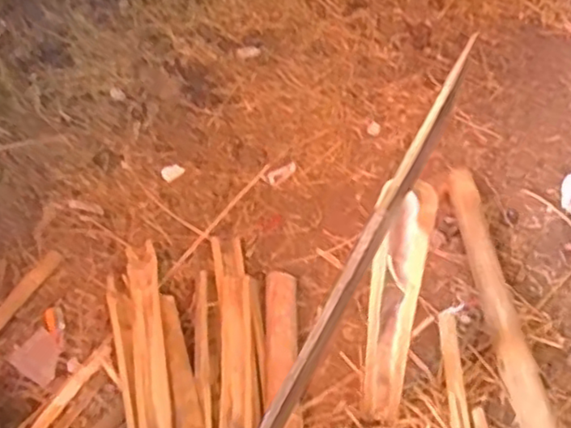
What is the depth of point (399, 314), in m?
0.555
